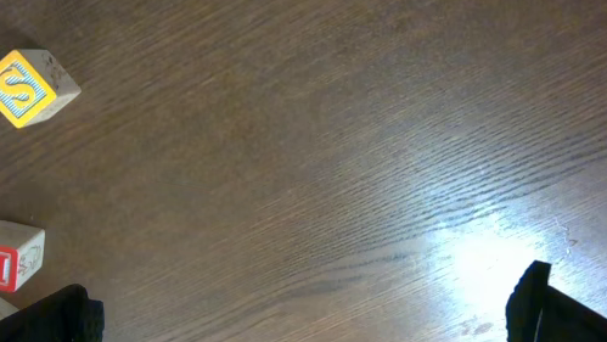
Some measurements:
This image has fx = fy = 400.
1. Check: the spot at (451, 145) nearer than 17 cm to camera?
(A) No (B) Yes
(A) No
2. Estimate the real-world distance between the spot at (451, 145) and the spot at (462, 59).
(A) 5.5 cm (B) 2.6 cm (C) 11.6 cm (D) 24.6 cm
(A) 5.5 cm
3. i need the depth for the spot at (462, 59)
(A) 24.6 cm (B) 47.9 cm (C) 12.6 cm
(A) 24.6 cm
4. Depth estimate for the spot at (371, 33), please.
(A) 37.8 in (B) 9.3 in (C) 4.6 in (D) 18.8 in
(B) 9.3 in
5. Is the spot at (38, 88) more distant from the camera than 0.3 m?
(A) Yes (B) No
(B) No
